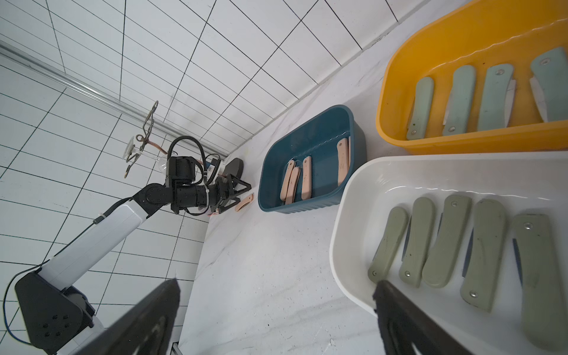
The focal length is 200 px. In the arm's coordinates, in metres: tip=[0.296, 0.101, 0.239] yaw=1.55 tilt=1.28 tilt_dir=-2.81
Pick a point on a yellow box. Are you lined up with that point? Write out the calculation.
Yellow box: at (492, 32)
Going straight down, the gripper lands at: (436, 319)
Offset right in the picture ≈ 0.180 m
Offset up in the picture ≈ 0.260 m
Picture right, in the arm's axes = (cos(yaw), sin(yaw)) = (cos(1.55), sin(1.55)) = (0.021, 1.000)
Picture up, in the arm's axes = (-sin(yaw), cos(yaw)) = (-1.000, 0.021)
Move = offset right × picture right + offset up × picture up = 0.180 × (0.021, 1.000) + 0.260 × (-1.000, 0.021) = (-0.256, 0.185) m
New position = tip + move = (0.296, 0.101) + (-0.256, 0.185) = (0.040, 0.286) m
Distance to move = √((-0.256)² + 0.185²) = 0.316 m
Lined up (within 0.02 m)? 0.316 ≥ 0.02, so no
